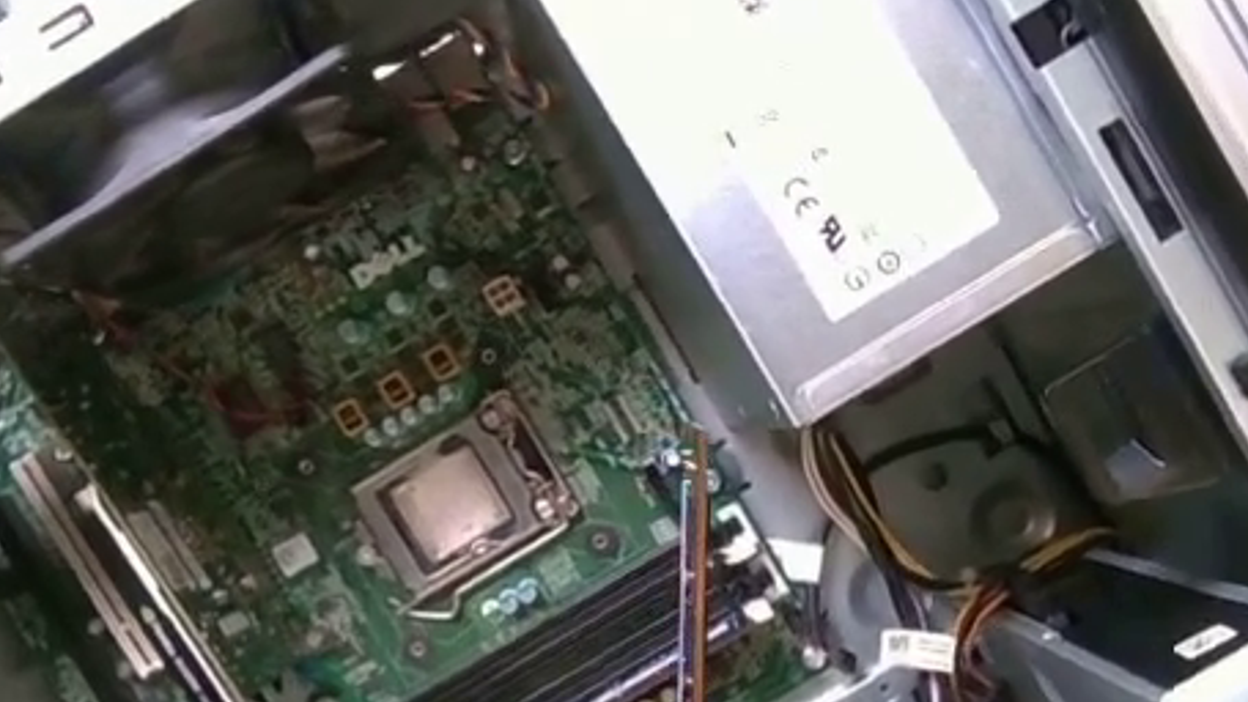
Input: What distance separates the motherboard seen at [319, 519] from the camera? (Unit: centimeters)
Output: 38.1 centimeters
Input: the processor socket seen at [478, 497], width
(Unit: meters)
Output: 0.067 meters
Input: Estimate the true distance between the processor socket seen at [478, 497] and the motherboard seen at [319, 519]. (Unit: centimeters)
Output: 5.7 centimeters
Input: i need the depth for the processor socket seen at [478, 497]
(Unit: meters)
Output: 0.375 meters
